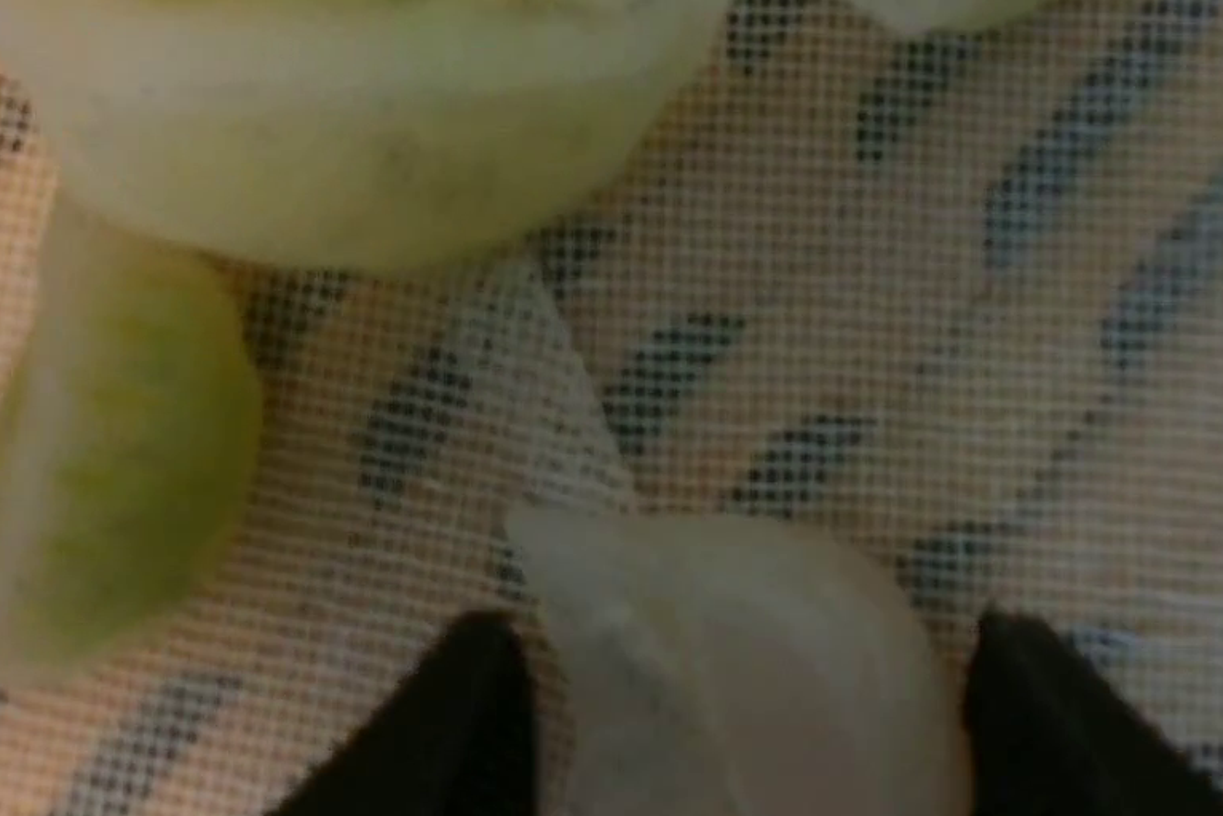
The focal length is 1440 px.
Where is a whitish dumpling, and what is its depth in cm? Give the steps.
Location: (741, 736)
Edge pixels: (572, 716), (958, 716)
Span in pixels = 958 - 572 = 386 px
Physical span ≈ 3.0 cm
Distance = focal length · physical span / span in pixels = 1440 · 3.0 / 386 = 11.2 cm
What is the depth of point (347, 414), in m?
0.111
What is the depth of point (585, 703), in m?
0.111
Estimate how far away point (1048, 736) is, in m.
0.094
